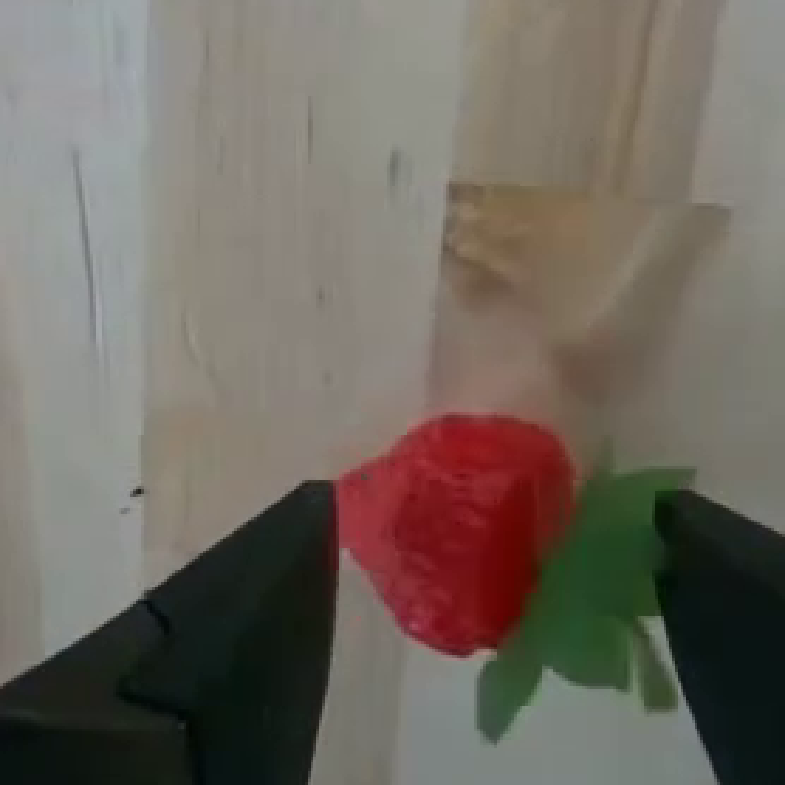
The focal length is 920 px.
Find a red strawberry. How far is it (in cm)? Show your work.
Position in the image: (458, 506)
Edges: (379, 590), (568, 457)
Apparent span = √((568 − 379)² + (590 − 457)²) = 231 px
Actual span ≈ 3.4 cm
Distance = focal length × actual span / apparent span = 920 × 3.4 / 231 = 13.5 cm
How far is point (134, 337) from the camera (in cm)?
14.1
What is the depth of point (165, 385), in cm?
14.3
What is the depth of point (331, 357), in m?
0.14
